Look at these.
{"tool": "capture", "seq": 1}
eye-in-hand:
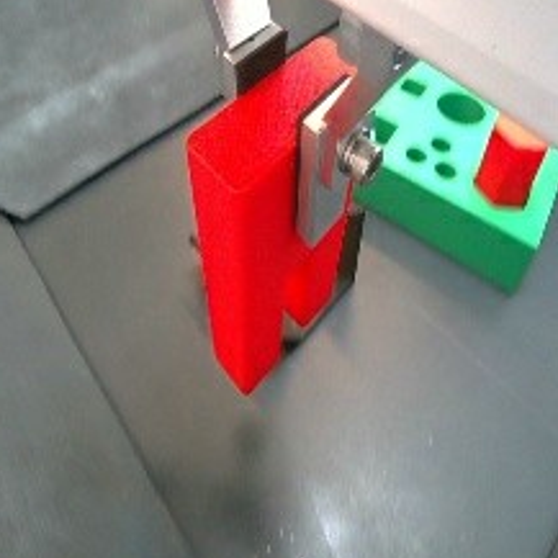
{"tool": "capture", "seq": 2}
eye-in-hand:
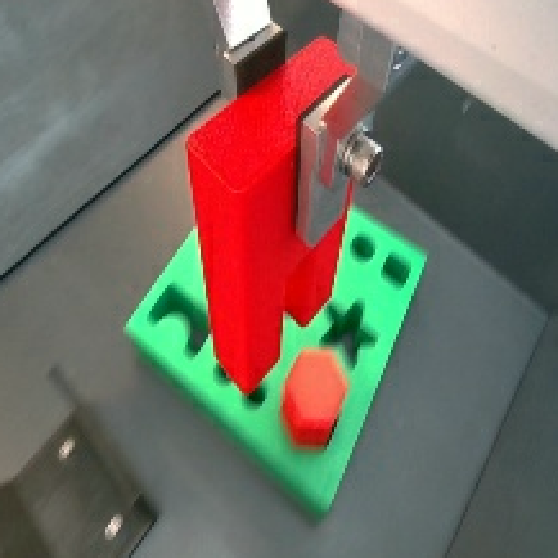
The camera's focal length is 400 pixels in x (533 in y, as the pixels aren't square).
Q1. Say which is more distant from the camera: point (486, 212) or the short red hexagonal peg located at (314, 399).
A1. That's point (486, 212).

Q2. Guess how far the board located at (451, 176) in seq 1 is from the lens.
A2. Looks like 40.9 cm.

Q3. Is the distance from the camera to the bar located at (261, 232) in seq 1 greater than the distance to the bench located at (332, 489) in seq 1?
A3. no

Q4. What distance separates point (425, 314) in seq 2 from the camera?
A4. Roughly 46.9 cm from the viewpoint.

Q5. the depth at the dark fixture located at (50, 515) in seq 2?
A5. It's about 36.1 cm away.

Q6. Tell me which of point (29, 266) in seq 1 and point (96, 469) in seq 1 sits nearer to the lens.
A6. Point (96, 469) in seq 1.

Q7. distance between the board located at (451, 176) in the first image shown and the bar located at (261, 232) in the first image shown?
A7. Straight line: 33.9 cm.

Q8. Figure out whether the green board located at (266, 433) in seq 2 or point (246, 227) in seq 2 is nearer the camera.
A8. That's point (246, 227) in seq 2.

